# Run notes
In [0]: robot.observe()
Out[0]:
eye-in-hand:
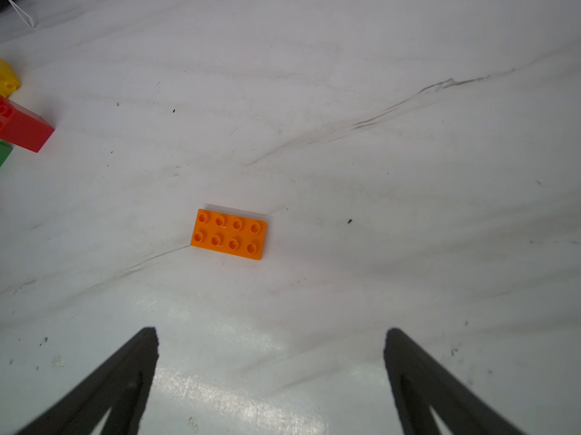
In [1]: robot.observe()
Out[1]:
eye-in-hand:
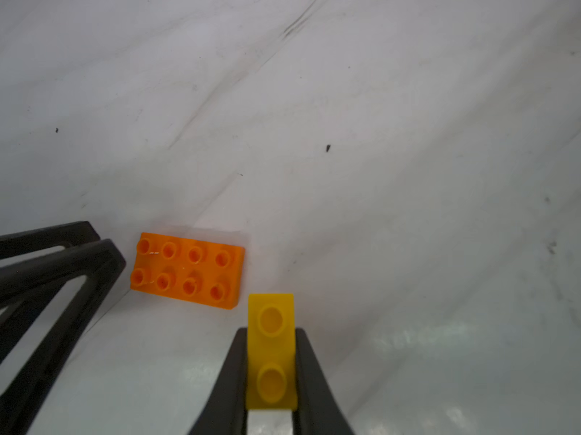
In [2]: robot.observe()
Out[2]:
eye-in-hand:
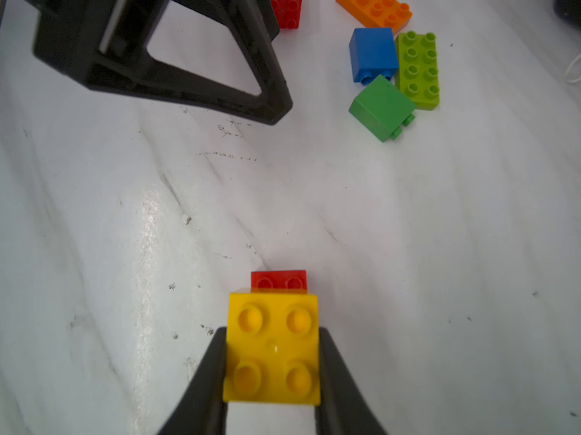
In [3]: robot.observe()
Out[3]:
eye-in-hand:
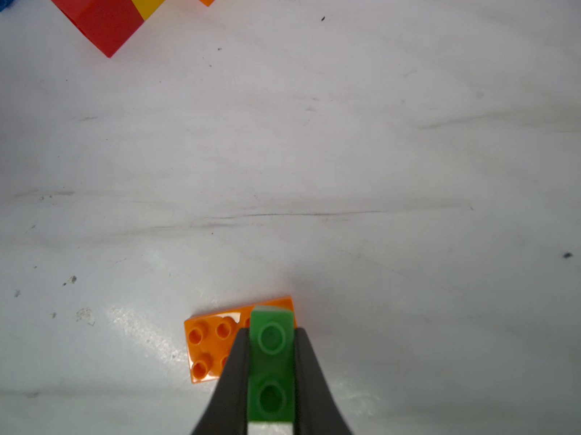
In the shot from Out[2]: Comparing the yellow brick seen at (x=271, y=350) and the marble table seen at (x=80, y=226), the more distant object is the marble table.
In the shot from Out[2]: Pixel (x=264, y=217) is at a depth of 18.2 cm.
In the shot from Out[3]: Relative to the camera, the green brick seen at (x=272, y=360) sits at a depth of 8.4 cm.
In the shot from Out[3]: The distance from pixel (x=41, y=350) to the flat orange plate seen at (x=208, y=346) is 11.2 cm.
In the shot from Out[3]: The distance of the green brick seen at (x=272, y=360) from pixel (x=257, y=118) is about 13.6 cm.
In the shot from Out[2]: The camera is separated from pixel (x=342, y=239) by 18.4 cm.
